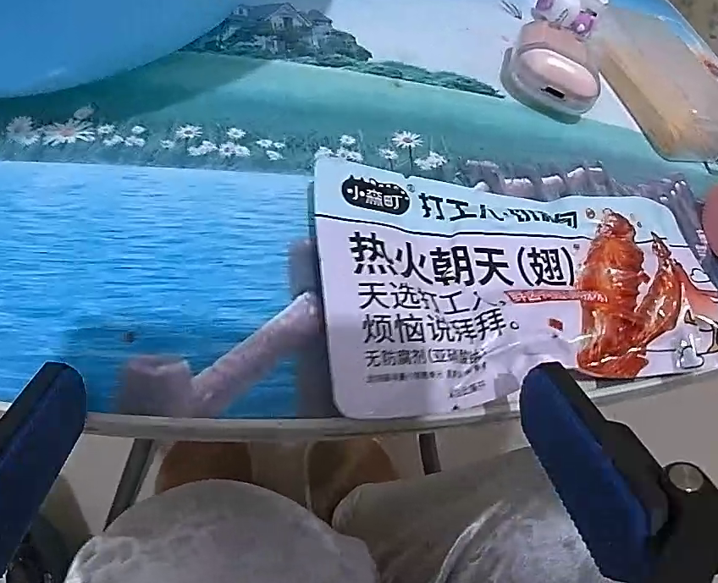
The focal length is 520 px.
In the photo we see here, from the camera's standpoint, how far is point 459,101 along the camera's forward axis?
19.7 centimetres

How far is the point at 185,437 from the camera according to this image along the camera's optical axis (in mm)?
118

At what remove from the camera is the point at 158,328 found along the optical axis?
0.410 ft

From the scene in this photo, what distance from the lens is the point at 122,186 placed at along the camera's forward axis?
142mm

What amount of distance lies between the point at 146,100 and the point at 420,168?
9.8 centimetres

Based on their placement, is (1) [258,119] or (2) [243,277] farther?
(1) [258,119]

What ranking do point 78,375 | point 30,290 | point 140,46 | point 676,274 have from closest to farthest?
point 78,375, point 30,290, point 140,46, point 676,274

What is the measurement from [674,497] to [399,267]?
9.2 centimetres

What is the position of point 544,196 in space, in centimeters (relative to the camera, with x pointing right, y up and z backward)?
(6.9, 3.3, -18.1)

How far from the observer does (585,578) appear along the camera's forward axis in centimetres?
18.0

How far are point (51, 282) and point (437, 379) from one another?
0.347 ft

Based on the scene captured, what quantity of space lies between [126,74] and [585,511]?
19.0 centimetres

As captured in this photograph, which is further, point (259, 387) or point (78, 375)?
point (259, 387)

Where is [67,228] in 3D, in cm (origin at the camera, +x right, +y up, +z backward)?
(-8.3, 1.6, -13.1)

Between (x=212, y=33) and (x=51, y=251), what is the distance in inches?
4.50

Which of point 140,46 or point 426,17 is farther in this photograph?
point 426,17

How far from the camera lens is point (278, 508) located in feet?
0.632

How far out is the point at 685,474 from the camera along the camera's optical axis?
72 millimetres

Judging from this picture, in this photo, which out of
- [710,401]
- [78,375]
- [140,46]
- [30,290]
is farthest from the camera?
[710,401]

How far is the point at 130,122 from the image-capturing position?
0.505 ft

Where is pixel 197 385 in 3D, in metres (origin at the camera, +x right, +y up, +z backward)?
(-0.038, -0.024, -0.121)

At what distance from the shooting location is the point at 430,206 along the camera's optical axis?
0.156m

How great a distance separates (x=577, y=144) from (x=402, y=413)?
0.469ft
